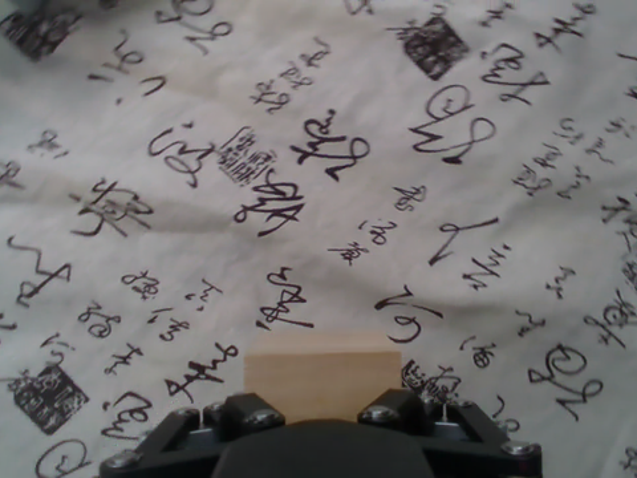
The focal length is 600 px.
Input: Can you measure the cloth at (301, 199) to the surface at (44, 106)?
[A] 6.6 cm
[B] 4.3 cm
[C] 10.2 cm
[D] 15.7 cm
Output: [D] 15.7 cm
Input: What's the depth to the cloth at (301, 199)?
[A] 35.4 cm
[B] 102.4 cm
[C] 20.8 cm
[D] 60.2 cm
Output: [A] 35.4 cm
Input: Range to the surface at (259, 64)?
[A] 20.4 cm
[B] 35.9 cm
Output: [B] 35.9 cm
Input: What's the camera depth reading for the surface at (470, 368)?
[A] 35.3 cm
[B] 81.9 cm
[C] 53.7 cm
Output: [A] 35.3 cm
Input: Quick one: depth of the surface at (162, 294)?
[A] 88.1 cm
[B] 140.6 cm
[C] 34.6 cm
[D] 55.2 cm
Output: [C] 34.6 cm
